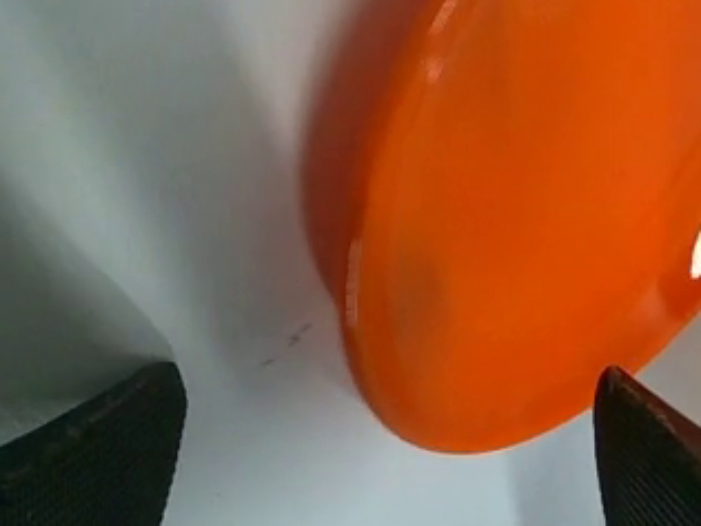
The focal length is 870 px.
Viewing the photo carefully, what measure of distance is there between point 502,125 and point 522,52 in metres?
0.014

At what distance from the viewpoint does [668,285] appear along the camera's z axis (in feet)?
0.746

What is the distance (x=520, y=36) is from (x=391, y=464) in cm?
10.7

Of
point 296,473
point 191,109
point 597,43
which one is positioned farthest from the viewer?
point 296,473

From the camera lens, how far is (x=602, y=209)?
0.196 m

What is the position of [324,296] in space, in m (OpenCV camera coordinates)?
(-0.004, 0.006, 0.162)

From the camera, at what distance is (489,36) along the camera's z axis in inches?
5.75

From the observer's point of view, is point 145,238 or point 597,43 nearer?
point 145,238

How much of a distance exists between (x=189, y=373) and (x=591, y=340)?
0.110 meters

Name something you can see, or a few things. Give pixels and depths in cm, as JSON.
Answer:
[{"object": "orange dish", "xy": [593, 116], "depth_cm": 17.6}]

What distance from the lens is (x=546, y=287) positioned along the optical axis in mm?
198

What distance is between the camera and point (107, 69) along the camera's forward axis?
113mm

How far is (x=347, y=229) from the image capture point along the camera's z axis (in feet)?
0.504

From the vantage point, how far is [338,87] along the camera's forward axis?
0.451ft

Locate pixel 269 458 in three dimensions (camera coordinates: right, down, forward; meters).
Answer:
(-0.016, 0.040, 0.177)

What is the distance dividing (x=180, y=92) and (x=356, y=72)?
30 millimetres

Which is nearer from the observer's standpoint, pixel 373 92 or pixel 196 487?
pixel 373 92

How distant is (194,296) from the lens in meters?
0.142
